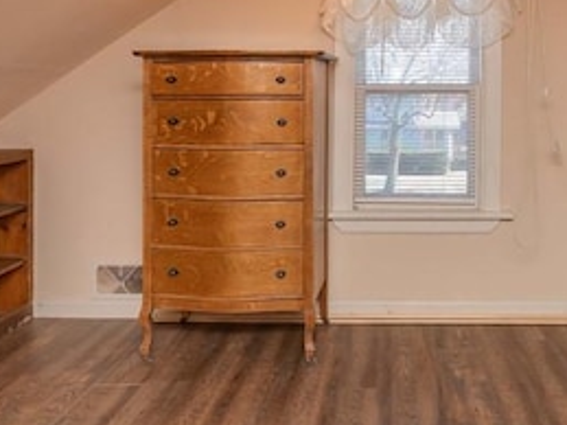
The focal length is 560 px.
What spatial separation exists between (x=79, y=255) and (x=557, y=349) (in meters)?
2.55

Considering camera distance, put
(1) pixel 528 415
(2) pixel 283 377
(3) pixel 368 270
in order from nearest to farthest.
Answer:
(1) pixel 528 415, (2) pixel 283 377, (3) pixel 368 270

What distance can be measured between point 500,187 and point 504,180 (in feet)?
0.14

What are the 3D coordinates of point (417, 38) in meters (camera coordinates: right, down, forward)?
(0.72, -0.93, 2.86)

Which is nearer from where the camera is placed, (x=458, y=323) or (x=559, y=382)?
(x=559, y=382)

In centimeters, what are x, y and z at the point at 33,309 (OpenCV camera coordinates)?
(-127, 48, 351)

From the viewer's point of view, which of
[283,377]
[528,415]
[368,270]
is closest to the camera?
[528,415]

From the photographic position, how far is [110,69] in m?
3.23

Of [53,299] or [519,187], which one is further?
[53,299]

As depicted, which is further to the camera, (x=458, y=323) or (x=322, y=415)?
(x=458, y=323)

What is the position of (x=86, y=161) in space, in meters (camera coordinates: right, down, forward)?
(-1.02, -0.31, 3.35)

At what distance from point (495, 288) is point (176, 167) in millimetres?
1776

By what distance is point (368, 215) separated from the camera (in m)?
3.08

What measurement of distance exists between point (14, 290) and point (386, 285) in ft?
6.37

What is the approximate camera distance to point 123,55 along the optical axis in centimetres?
321

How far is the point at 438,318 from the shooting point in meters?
3.03

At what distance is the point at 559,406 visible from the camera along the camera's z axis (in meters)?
2.17

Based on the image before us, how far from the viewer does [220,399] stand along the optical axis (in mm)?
2496

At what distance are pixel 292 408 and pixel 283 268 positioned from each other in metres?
0.59

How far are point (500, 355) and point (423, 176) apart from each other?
3.29 ft

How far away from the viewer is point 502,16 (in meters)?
2.72

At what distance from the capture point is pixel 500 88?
2827mm

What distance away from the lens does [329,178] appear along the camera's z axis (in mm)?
3083
